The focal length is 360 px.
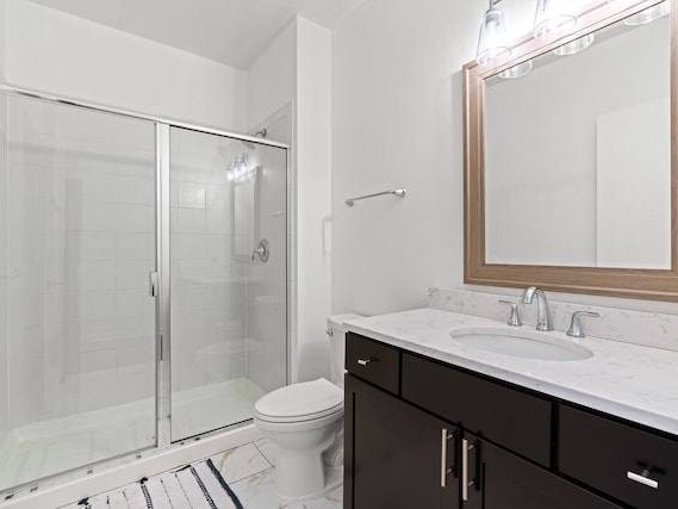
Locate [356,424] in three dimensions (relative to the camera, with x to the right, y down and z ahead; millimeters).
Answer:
(65, 608, 1268)

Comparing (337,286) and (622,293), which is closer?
(622,293)

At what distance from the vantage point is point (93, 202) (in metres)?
2.09

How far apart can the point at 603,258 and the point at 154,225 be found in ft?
6.88

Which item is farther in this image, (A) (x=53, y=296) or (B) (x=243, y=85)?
(B) (x=243, y=85)

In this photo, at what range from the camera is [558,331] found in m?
1.13

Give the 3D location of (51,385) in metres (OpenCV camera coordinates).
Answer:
(-1.65, 0.75, 2.07)

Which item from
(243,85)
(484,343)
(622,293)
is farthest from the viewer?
(243,85)

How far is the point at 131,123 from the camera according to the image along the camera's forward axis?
1.95 meters

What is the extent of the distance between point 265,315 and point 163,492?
1.08 m

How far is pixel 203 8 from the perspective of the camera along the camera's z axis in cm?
217

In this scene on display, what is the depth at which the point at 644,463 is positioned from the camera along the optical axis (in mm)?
588

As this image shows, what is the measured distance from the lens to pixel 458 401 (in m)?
0.90

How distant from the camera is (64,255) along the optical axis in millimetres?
2045

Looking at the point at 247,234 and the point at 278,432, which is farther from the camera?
the point at 247,234

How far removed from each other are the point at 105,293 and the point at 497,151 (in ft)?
7.34

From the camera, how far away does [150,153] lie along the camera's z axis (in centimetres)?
204

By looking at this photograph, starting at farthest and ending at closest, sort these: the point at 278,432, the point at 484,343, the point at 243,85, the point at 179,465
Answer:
1. the point at 243,85
2. the point at 179,465
3. the point at 278,432
4. the point at 484,343

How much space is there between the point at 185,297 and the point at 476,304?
1699 mm

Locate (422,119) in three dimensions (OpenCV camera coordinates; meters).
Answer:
(0.40, -0.64, 1.68)

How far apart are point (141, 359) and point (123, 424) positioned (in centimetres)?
36

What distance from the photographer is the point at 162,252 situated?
6.72 feet

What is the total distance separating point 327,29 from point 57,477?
9.42 feet
